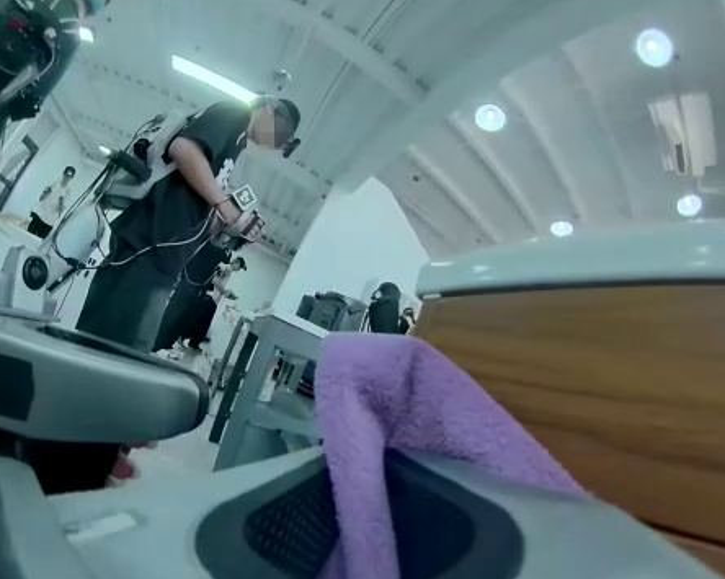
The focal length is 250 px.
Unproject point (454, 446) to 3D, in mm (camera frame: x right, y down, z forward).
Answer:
(33, 56, 74)

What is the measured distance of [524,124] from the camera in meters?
4.363

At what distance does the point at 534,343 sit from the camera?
83 millimetres

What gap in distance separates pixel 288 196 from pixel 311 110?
197.7cm

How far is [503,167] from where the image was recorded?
5619 mm

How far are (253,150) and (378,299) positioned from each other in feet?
9.224

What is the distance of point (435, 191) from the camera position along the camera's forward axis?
6.966 metres

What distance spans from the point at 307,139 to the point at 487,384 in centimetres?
339.1

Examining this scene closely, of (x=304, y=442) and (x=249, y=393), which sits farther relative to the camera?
(x=304, y=442)

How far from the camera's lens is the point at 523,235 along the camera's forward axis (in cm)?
727.8

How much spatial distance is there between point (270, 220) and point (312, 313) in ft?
10.321

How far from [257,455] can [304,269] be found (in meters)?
2.258

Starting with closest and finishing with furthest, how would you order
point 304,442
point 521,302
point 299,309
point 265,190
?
point 521,302 → point 304,442 → point 299,309 → point 265,190

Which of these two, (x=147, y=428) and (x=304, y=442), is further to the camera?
(x=304, y=442)

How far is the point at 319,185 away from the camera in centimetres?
341.9

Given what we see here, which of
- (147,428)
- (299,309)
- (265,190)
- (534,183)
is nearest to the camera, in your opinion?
(147,428)

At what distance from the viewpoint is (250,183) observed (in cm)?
414.9

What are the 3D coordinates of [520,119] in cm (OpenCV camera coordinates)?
(330.7, -376.3, 431.0)

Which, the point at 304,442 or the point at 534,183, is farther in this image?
the point at 534,183

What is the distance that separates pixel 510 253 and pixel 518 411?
0.075m

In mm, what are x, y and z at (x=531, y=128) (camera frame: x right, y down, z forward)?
(3475, -3518, 4184)

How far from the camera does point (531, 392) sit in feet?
0.244

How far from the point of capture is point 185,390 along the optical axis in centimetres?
7.4
